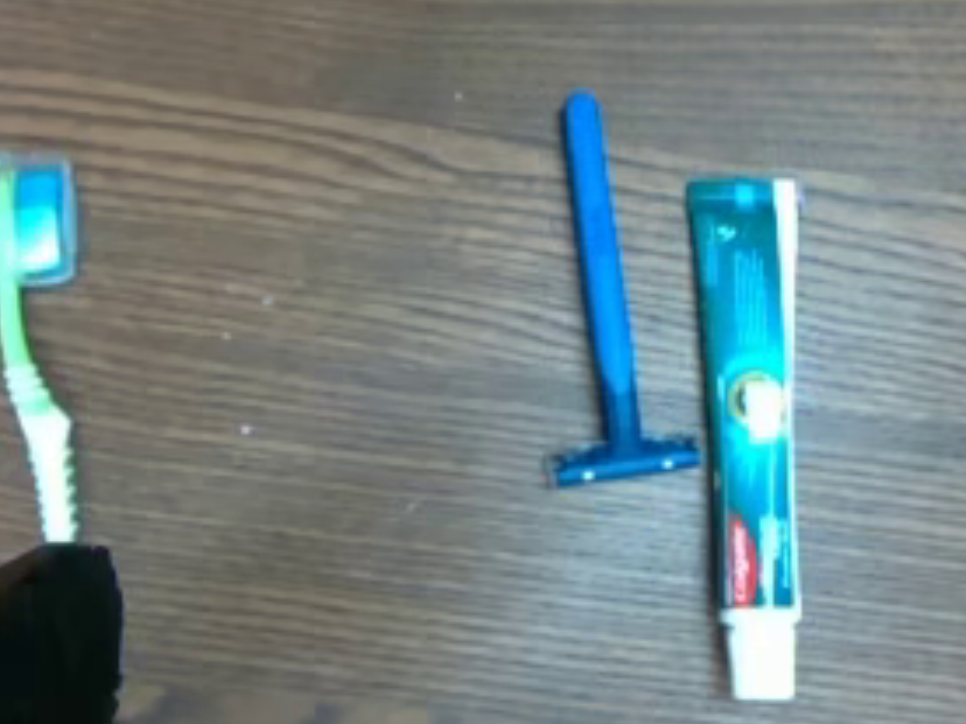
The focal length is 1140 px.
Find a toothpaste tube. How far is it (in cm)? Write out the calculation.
Position in the image: (740, 208)
Endpoints: (741, 179), (746, 697)
Span in pixels = √((746 - 741)² + (697 - 179)²) = 518 px
Physical span ≈ 14.2 cm
Distance from the camera = focal length × physical span / span in pixels = 1140 × 14.2 / 518 = 31.3 cm
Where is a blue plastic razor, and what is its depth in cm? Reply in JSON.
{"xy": [624, 456], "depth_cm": 31.2}
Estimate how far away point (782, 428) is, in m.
0.311
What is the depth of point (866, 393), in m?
0.334
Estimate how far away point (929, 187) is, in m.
0.355
